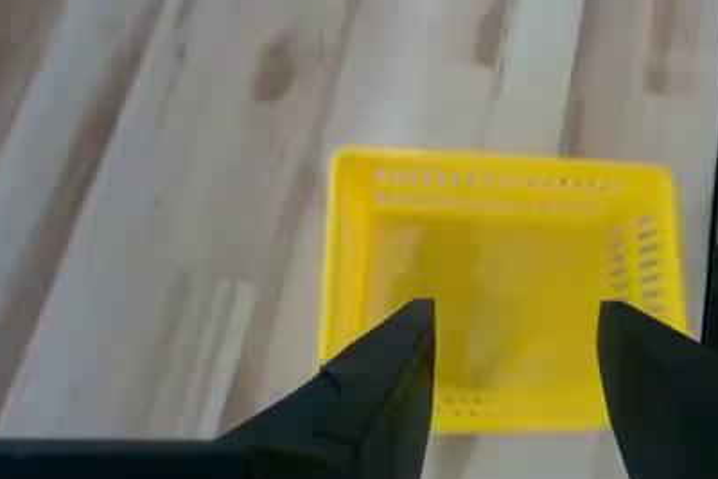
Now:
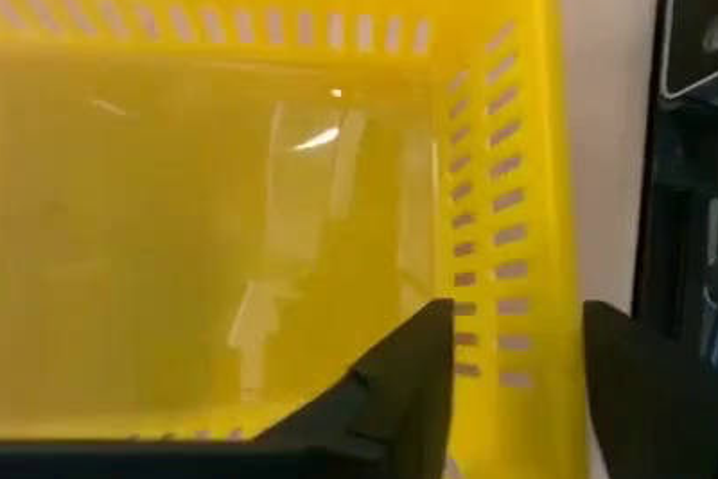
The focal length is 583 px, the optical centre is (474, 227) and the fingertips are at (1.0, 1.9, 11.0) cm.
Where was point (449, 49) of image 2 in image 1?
[611, 219]
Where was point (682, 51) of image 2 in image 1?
out of view
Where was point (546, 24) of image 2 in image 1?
[674, 217]
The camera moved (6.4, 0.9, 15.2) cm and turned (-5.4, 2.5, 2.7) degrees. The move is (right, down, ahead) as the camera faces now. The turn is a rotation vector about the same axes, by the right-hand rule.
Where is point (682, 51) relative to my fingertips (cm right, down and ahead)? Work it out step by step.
Match in image 1: out of view, so can't triangulate
Depth ≈ 15.2 cm
Right of the camera = (x - centre x) · depth / focal length = (682 - 474) · 15.2 / 583 = 5.4 cm
Down from the camera = (y - centre y) · depth / focal length = (51 - 227) · 15.2 / 583 = -4.6 cm
From the fingertips = (right, down, depth) - fingertips = (5.4, -4.6, 15.2) - (1.0, 1.9, 11.0) = (4.4, -6.5, 4.2) cm
Between the fingers? no
